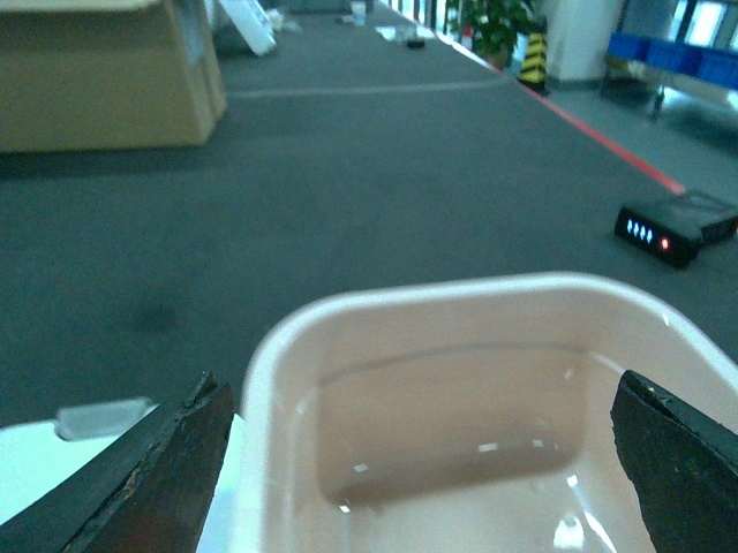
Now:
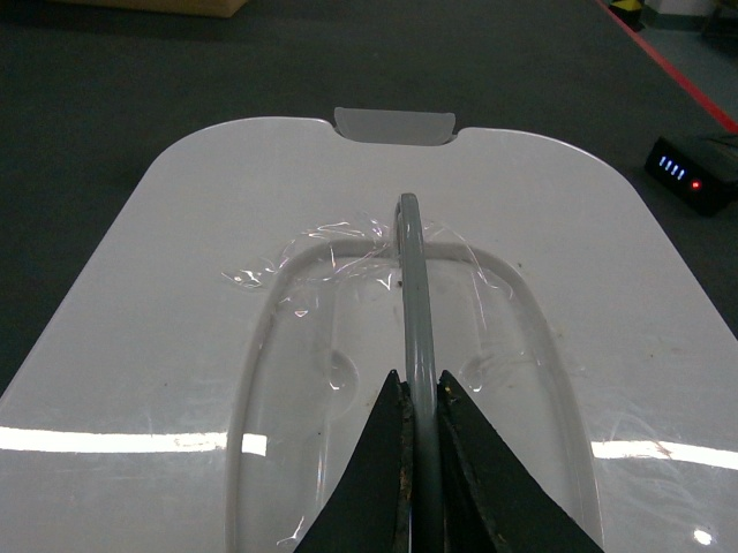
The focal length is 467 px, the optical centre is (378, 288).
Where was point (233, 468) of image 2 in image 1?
out of view
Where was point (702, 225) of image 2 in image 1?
[681, 278]
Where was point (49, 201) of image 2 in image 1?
[75, 358]
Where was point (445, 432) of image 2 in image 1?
on the gripper
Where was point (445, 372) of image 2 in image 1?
on the gripper
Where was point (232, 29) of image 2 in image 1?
[207, 155]
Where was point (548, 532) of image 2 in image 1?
on the gripper
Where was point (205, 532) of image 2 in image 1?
out of view
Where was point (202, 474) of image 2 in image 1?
out of view
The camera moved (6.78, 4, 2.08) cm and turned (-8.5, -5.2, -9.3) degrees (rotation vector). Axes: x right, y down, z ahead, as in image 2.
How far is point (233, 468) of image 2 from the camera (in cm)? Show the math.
In image 1: out of view, so can't triangulate
Depth ≈ 11.5 cm
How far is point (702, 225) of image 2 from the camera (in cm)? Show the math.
In image 1: (681, 278)
Lens distortion: small
With the camera's turn undone = (681, 278) rotated by (8.5, 5.2, 9.3) degrees = (751, 262)
Shift in x = 751 − 702 = 49 px
Pixels from centre = 751 − 378 = 373 px
Depth = (focal length × move right − pixels from centre × move ahead) / shift = (467 × 6.78 − 373 × 2.08) / 49 = (3166.26 − 775.84) / 49 = 2390.42 / 49 = 48.8 cm
